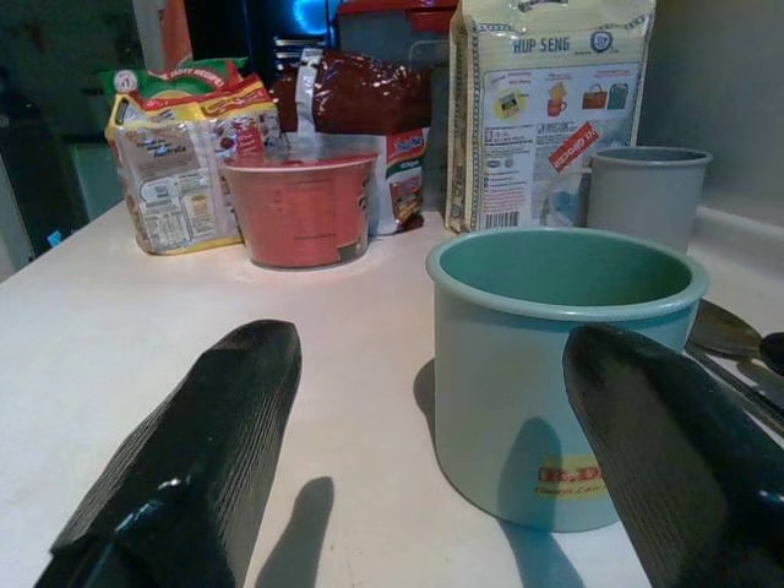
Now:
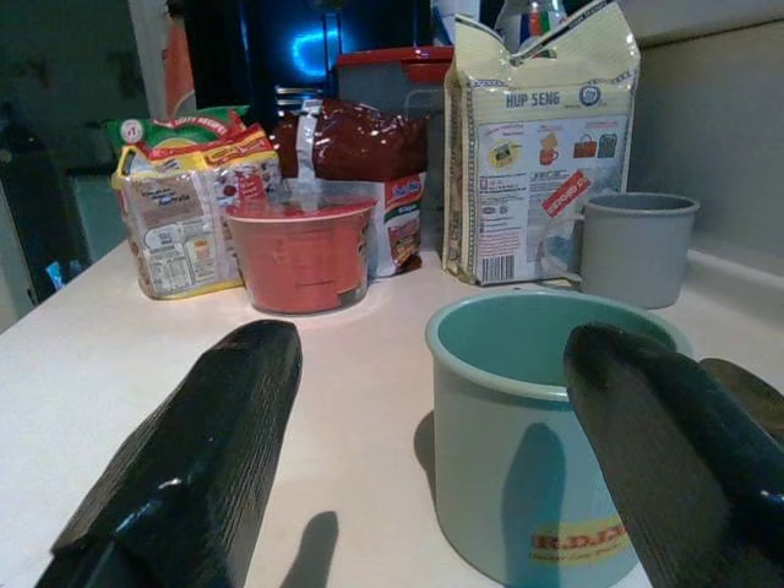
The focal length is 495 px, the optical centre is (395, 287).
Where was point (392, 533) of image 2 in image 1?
[391, 471]
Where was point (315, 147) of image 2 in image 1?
[315, 99]
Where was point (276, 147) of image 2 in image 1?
[275, 100]
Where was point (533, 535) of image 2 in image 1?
[541, 468]
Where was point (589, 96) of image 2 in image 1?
[601, 42]
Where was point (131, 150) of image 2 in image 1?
[124, 98]
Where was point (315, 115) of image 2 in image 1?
[315, 65]
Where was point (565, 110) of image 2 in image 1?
[575, 57]
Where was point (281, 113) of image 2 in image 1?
[280, 66]
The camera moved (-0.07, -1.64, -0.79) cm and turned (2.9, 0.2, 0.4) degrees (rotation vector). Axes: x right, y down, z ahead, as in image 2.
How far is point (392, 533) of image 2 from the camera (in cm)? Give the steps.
In image 1: (391, 471)
Lens distortion: small
With the camera's turn undone = (391, 471) rotated by (-2.9, -0.2, -0.4) degrees = (391, 500)
Disparity in y = 500 - 533 = -33 px
Pixels from centre = 500 - 287 = 213 px
Depth = (focal length × move down - pixels from centre × move ahead) / disparity = (495 × (-1.64) - 213 × (-0.79)) / (-33) = (-811.8 - (-168.27)) / (-33) = -643.53 / (-33) = 19.5 cm
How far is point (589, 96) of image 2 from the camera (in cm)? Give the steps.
In image 1: (601, 42)
Lens distortion: small
With the camera's turn undone = (601, 42) rotated by (-2.9, -0.2, -0.4) degrees = (593, 71)
Disparity in y = 71 - 96 = -25 px
Pixels from centre = 71 - 287 = -216 px
Depth = (focal length × move down - pixels from centre × move ahead) / disparity = (495 × (-1.64) - (-216) × (-0.79)) / (-25) = (-811.8 - 170.64) / (-25) = -982.44 / (-25) = 39.3 cm
